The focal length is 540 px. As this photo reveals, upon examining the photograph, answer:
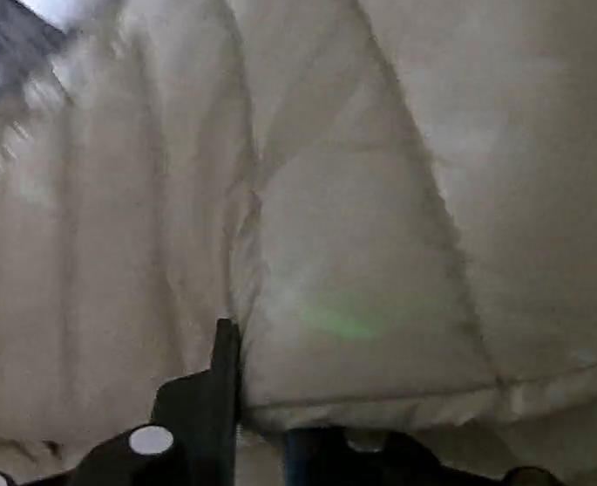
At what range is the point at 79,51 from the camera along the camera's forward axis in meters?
0.28

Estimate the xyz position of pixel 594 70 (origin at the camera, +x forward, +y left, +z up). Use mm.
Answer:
(79, -52, 29)

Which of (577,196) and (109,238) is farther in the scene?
(109,238)

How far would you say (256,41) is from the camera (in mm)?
132

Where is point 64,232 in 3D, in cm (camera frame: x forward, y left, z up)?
(17.1, 7.9, 0.3)

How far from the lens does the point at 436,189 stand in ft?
0.30

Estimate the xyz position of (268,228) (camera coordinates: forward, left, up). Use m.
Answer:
(0.113, 0.006, 0.003)

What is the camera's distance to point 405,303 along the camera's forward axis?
0.283 feet

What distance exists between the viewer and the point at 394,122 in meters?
0.10

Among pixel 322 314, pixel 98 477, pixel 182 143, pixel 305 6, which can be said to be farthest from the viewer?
pixel 182 143

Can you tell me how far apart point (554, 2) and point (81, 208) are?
0.15 meters

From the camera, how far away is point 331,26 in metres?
0.12

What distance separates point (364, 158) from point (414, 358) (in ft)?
0.13

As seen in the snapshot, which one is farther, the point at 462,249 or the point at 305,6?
the point at 305,6

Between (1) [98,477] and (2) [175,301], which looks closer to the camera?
(1) [98,477]

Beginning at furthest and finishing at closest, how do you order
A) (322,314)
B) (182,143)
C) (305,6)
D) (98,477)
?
(182,143), (305,6), (322,314), (98,477)

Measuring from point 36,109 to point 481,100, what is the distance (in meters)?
0.28

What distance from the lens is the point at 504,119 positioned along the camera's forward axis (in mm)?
85

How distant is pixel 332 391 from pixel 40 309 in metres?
0.12

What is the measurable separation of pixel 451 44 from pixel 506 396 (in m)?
0.07

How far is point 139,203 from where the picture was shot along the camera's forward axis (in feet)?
0.50

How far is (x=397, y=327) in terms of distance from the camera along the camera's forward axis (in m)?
0.09
